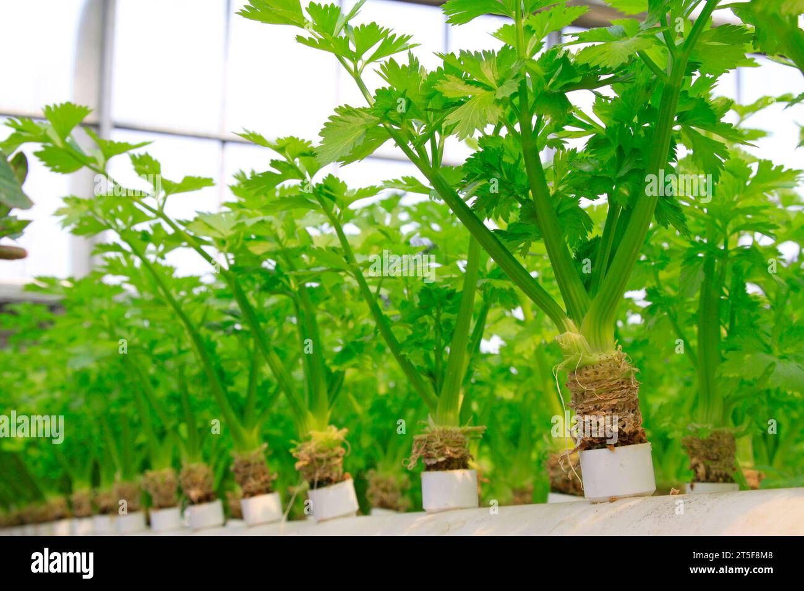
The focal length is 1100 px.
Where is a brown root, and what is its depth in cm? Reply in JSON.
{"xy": [607, 403], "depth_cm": 64.5}
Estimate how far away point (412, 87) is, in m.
0.671
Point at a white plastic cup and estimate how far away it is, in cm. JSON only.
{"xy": [618, 473], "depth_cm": 64.2}
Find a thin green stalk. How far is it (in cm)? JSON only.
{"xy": [476, 225], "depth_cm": 66.5}
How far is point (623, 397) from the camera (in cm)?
64.5
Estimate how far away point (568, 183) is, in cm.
67.2
